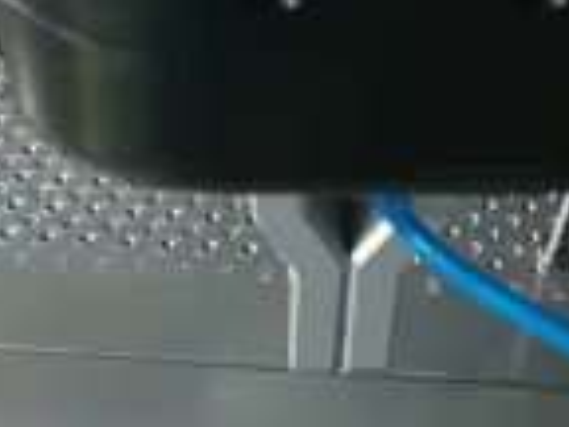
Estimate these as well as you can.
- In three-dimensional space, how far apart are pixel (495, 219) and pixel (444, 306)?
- 2.6 in.
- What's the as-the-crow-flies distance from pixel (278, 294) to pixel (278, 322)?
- 0.7 in.
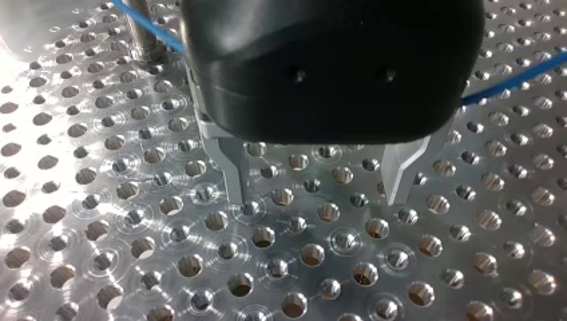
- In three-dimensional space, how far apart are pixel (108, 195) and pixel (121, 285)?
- 1.6 in.
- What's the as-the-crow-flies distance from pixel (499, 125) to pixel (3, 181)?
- 8.8 in.
